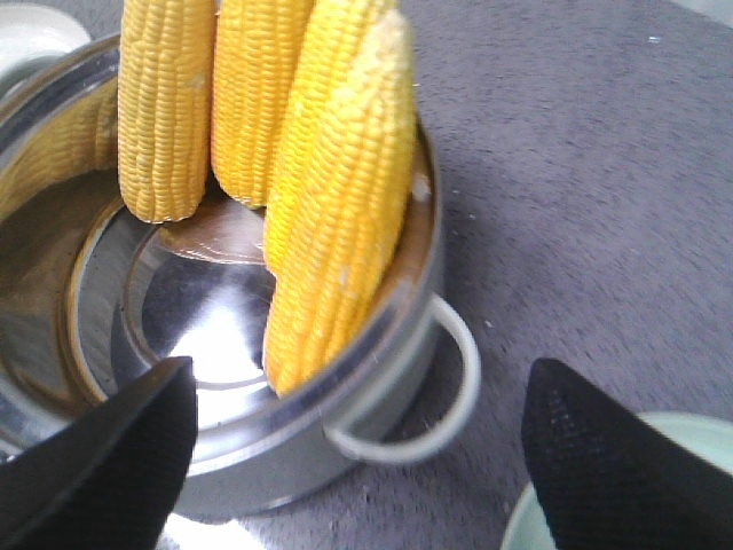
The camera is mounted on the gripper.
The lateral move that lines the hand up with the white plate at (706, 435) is 17.6 cm right.
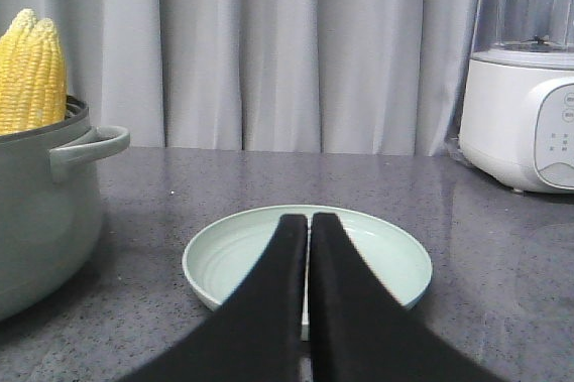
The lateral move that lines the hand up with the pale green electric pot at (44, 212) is 17.7 cm left.
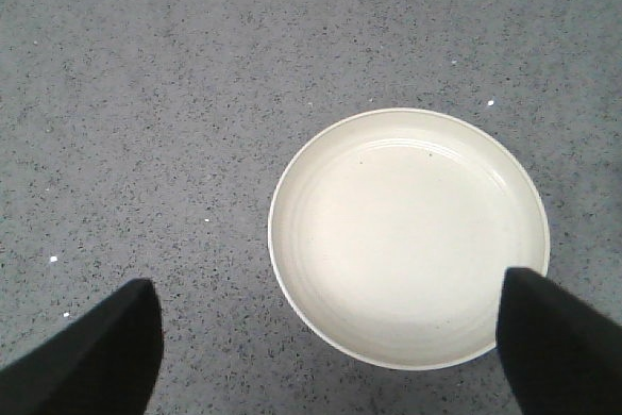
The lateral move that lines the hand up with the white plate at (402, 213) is 6.0 cm right.
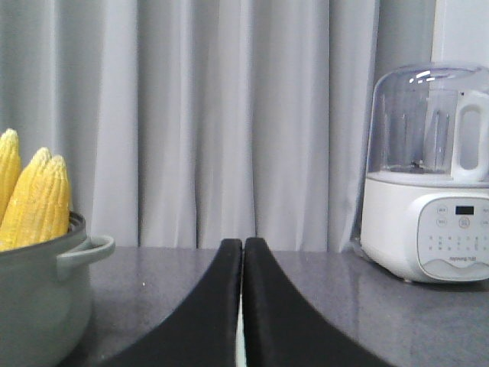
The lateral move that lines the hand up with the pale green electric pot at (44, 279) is 17.5 cm left.
